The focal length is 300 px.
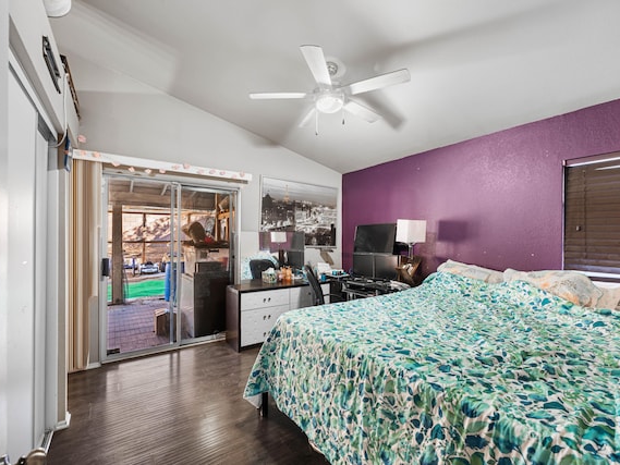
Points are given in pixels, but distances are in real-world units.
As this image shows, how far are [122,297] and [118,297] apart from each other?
5cm

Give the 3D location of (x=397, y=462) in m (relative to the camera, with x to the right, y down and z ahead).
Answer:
(0.37, 0.97, 1.24)

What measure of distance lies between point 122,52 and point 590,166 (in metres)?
4.46

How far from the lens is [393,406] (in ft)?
4.29

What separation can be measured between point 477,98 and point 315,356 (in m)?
2.55

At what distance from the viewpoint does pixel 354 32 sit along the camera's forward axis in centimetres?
214

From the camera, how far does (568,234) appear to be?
2.55m

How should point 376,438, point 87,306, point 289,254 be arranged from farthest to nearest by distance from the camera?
point 289,254, point 87,306, point 376,438

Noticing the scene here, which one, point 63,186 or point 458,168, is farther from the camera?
point 458,168

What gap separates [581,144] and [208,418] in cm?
370

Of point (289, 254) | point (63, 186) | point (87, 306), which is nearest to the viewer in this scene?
point (63, 186)

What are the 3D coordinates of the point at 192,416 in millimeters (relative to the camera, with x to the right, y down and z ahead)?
(-857, 1345, 2174)

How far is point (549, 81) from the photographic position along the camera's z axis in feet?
7.31

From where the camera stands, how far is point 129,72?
3298 millimetres

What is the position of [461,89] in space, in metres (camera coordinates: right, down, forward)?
(1.31, -1.23, 2.52)

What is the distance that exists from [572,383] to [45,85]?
8.96 ft

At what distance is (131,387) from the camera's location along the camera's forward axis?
2606 millimetres

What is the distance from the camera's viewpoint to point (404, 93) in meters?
2.71

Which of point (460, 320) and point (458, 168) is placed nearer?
point (460, 320)

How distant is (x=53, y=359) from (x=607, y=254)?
13.4 ft

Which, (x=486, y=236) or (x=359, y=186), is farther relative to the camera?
(x=359, y=186)

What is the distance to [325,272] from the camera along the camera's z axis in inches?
170

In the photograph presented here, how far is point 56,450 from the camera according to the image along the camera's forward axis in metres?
1.85
